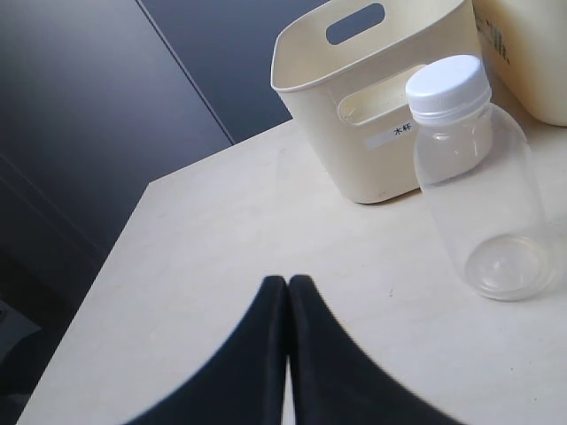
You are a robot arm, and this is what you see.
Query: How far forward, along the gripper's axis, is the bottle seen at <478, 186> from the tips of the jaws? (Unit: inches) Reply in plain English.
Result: For the fingertips to be even with the bottle seen at <478, 186>, the arm must advance 5.5 inches.
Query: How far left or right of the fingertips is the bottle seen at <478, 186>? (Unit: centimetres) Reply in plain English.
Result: The lateral move that lines the hand up with the bottle seen at <478, 186> is 11.3 centimetres right.
